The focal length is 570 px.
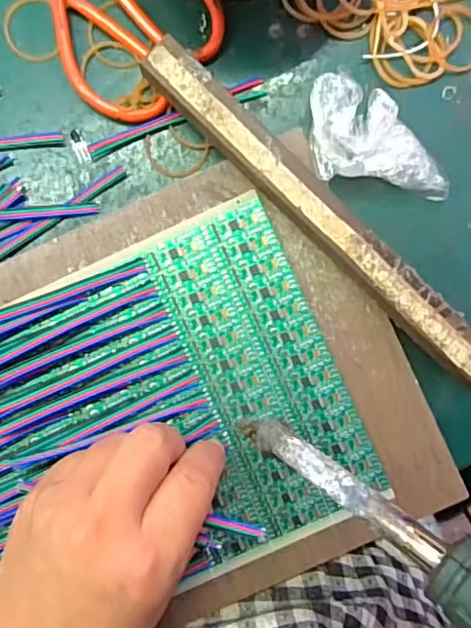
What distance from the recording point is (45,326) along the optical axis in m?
0.271

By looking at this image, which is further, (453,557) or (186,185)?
(186,185)

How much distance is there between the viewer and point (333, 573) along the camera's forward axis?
1.028 feet

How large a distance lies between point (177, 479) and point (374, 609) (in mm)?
135

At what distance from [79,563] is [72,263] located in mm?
138

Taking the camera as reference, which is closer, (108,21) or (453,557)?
(453,557)

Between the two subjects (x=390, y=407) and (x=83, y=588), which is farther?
(x=390, y=407)

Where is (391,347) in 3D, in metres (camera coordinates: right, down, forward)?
(0.076, 0.017, 0.285)

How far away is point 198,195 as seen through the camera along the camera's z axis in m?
0.281

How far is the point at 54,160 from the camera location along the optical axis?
0.285 m

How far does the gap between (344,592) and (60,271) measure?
0.223m

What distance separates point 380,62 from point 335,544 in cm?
24.0

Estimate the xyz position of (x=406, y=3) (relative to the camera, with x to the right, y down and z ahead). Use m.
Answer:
(0.083, -0.153, 0.290)

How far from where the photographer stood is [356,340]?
0.284 metres

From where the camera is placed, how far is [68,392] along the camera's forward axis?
0.896ft

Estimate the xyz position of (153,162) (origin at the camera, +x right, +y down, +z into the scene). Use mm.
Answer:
(-42, -77, 288)

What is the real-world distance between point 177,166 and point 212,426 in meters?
0.132

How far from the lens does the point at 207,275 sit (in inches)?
10.96

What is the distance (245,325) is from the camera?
279 millimetres

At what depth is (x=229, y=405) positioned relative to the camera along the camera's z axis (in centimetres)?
27.8

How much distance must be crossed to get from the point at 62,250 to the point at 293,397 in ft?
0.440
